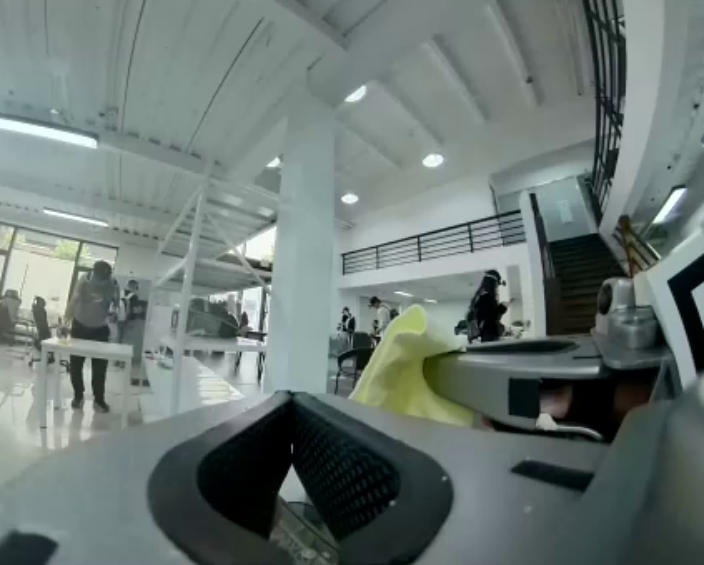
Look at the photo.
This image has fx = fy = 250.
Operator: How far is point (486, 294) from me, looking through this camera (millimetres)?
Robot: 3153 mm.
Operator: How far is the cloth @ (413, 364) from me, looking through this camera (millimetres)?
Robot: 155 mm.
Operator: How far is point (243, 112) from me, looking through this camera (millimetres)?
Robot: 1813 mm.
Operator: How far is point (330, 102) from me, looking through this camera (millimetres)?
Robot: 1566 mm.
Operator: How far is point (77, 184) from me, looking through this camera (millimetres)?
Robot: 2174 mm.
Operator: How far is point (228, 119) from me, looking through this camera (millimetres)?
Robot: 1848 mm.
